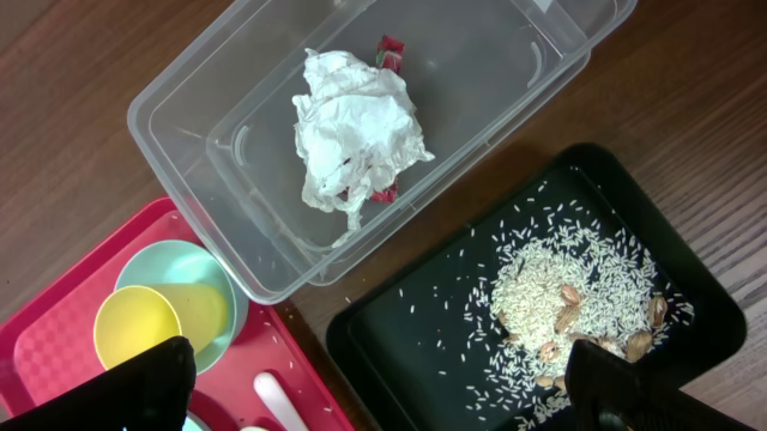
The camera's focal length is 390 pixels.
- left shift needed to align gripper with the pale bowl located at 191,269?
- Yes.
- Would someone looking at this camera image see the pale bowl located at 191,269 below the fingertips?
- No.
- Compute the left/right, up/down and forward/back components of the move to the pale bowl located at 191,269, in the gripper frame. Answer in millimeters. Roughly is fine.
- 183 mm left, 132 mm down, 243 mm forward.
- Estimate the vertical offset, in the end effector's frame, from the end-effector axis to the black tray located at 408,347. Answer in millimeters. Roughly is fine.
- 182 mm down.
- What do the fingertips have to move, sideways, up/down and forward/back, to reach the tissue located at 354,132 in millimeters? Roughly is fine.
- 23 mm left, 1 mm up, 241 mm forward.
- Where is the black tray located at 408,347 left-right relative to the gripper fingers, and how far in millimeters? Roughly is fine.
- 24 mm right.
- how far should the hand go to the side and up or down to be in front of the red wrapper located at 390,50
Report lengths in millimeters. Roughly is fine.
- 6 mm right, 61 mm up.
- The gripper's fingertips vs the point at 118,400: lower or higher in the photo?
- Higher.
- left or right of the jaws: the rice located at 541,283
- Right.
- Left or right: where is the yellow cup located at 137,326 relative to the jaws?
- Left.
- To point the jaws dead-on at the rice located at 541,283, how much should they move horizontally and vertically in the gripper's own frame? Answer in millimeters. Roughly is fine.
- 136 mm right, 119 mm down.
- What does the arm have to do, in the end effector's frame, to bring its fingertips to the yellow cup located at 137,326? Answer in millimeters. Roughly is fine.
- 201 mm left, 144 mm down, 177 mm forward.
